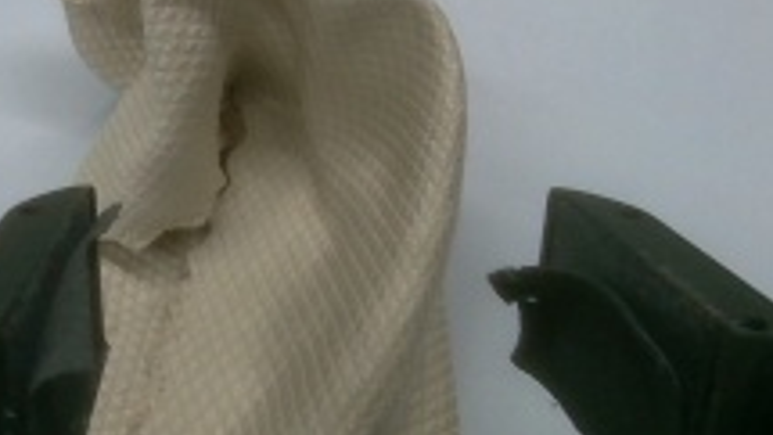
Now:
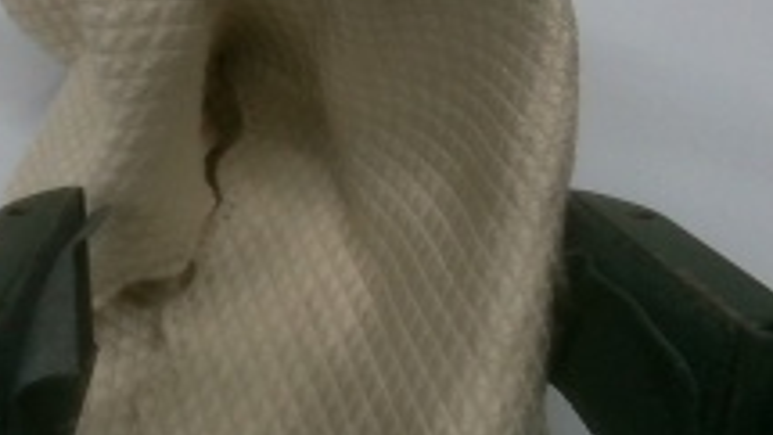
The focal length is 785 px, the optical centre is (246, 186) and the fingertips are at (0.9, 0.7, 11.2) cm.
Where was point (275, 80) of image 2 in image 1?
[269, 104]
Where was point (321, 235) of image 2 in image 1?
[299, 206]
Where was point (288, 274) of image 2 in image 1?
[275, 230]
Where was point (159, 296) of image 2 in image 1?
[184, 246]
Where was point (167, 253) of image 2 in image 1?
[192, 210]
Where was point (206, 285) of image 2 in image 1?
[218, 237]
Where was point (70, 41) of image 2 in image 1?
[123, 73]
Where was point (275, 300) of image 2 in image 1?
[265, 245]
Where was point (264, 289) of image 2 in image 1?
[258, 239]
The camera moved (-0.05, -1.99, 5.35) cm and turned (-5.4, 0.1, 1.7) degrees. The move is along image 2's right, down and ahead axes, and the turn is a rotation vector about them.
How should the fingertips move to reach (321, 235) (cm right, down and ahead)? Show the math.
In image 1: (299, 206)
Lens distortion: small
With the camera's turn undone = (299, 206) rotated by (5.4, -0.1, -1.7) degrees = (297, 130)
Shift in y = 130 - 235 = -105 px
Pixels from centre = 130 - 186 = -56 px
Depth = (focal length * move down - pixels from centre * move ahead) / shift = (785 * (-1.99) - (-56) * 5.35) / (-105) = (-1562.15 - (-299.6)) / (-105) = -1262.55 / (-105) = 12.0 cm
Right of the camera = (x - centre x) * depth / focal length = (321 - 246) * 12.0 / 785 = 1.1 cm
Down from the camera = (y - centre y) * depth / focal length = (235 - 186) * 12.0 / 785 = 0.7 cm
Offset = (right, down, depth) - fingertips = (1.1, 0.7, 12.0) - (0.9, 0.7, 11.2) = (0.2, 0.0, 0.8) cm
Between the fingers? maybe
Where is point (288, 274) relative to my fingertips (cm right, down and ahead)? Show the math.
In image 1: (275, 230)
Lens distortion: small
With the camera's turn undone = (275, 230) rotated by (5.4, -0.1, -1.7) degrees = (274, 155)
Shift in y = 155 - 274 = -119 px
Pixels from centre = 155 - 186 = -31 px
Depth = (focal length * move down - pixels from centre * move ahead) / shift = (785 * (-1.99) - (-31) * 5.35) / (-119) = (-1562.15 - (-165.85)) / (-119) = -1396.3 / (-119) = 11.7 cm
Right of the camera = (x - centre x) * depth / focal length = (288 - 246) * 11.7 / 785 = 0.6 cm
Down from the camera = (y - centre y) * depth / focal length = (274 - 186) * 11.7 / 785 = 1.3 cm
Offset = (right, down, depth) - fingertips = (0.6, 1.3, 11.7) - (0.9, 0.7, 11.2) = (-0.3, 0.6, 0.5) cm
Between the fingers? yes
